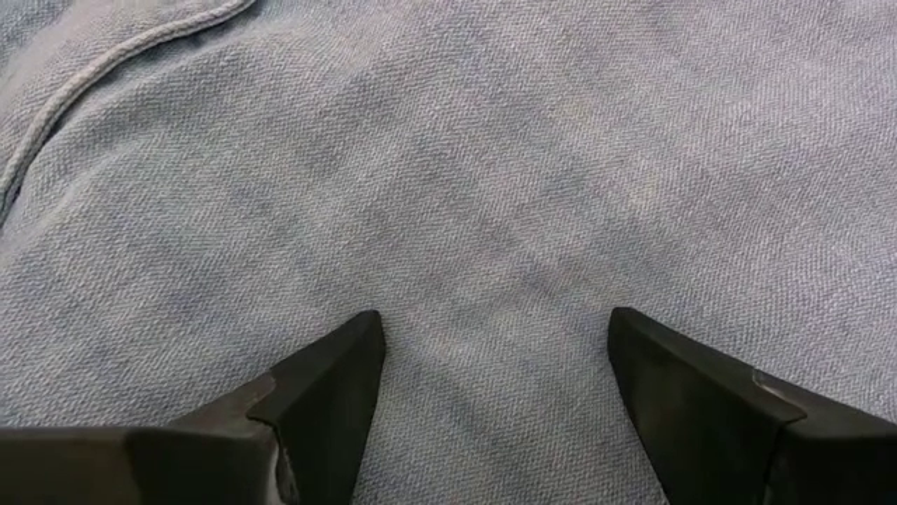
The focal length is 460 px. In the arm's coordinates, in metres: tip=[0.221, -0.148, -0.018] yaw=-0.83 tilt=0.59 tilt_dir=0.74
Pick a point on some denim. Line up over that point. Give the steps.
Denim: at (489, 211)
Where the gripper would land: (494, 336)
Gap right in the picture ~ -0.001 m
Gap up in the picture ~ 0.031 m
Picture right, in the arm's axes = (cos(yaw), sin(yaw)) = (cos(-0.83), sin(-0.83)) = (0.675, -0.738)
Picture up, in the arm's axes = (-sin(yaw), cos(yaw)) = (0.738, 0.675)
Move = gap right * picture right + gap up * picture up = -0.001 * (0.675, -0.738) + 0.031 * (0.738, 0.675) = (0.022, 0.022) m
Target = tip + move = (0.221, -0.148) + (0.022, 0.022) = (0.243, -0.126) m
Distance to move = sqrt(0.022**2 + 0.022**2) = 0.031 m
Lined up to begin with (within 0.02 m)? 0.031 >= 0.02, so no
